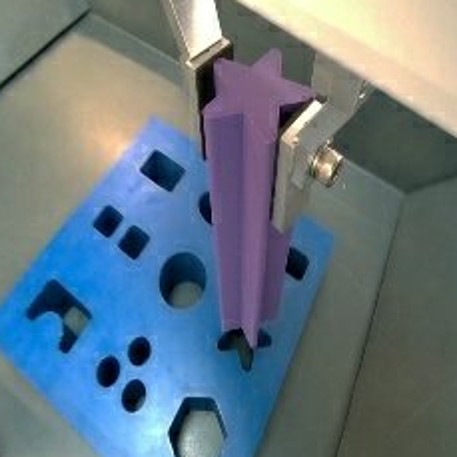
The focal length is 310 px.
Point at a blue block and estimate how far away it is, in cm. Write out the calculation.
Location: (102, 304)
Edge pixels: (64, 227), (276, 396)
Apparent size = √((276 - 64)² + (396 - 227)²) = 271 px
Real size ≈ 22.9 cm
Distance = focal length · real size / apparent size = 310 · 22.9 / 271 = 26.2 cm
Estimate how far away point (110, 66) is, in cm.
46.8
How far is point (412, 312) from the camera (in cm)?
29.4
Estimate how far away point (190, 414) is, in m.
0.29
